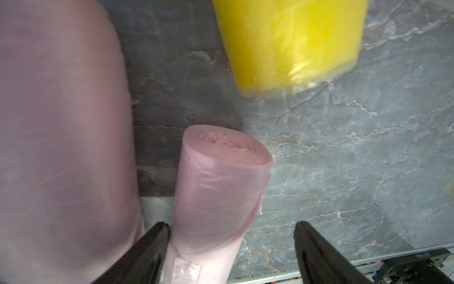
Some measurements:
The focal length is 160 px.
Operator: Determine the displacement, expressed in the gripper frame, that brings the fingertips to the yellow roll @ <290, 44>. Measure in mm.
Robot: 18 to the right, then 90 up, then 9 back
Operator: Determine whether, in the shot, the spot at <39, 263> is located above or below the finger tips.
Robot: below
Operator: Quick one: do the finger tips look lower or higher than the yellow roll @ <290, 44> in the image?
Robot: lower
